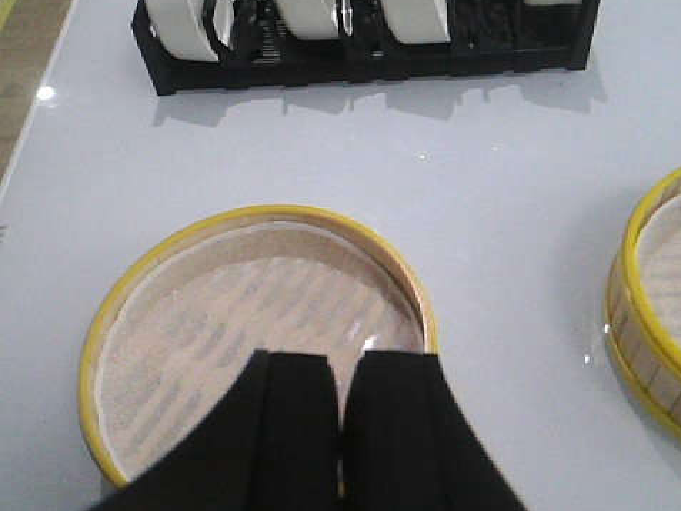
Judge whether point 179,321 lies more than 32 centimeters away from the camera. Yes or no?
Yes.
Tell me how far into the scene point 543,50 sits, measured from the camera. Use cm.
62.3 centimeters.
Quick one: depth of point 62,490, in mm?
457 millimeters.
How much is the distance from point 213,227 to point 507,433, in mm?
242 millimeters.
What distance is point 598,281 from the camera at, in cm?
50.3 centimeters.
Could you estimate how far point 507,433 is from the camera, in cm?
44.6 centimeters.
